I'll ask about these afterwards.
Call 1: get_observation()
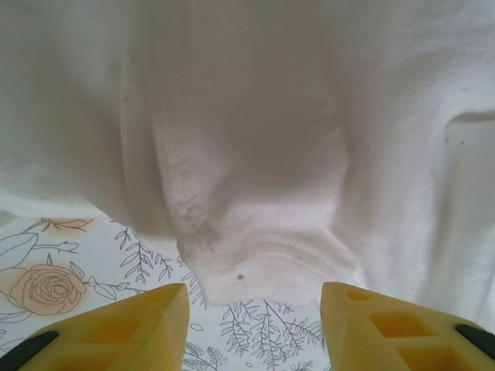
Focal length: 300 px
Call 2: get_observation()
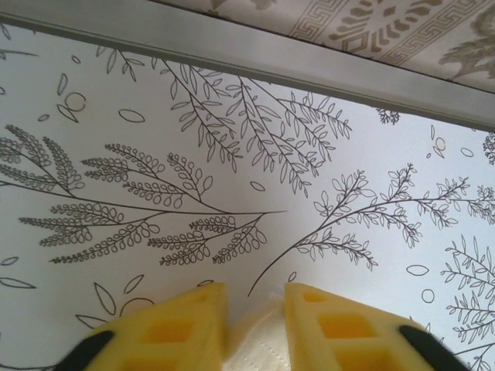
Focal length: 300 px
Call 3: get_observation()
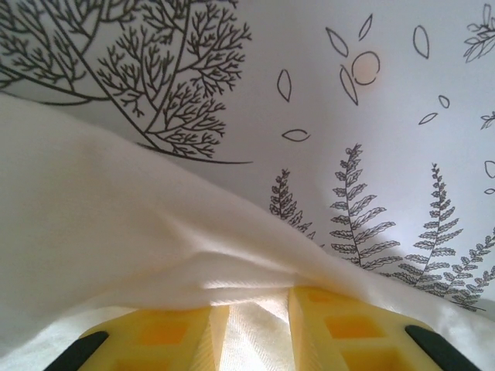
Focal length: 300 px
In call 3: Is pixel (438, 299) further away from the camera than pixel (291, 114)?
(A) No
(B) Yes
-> B
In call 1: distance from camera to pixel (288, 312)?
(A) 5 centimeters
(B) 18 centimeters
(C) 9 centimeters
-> B
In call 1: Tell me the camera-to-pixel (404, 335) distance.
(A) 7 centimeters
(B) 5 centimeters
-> A
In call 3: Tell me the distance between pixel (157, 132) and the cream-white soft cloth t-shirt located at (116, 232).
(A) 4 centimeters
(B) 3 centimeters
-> B
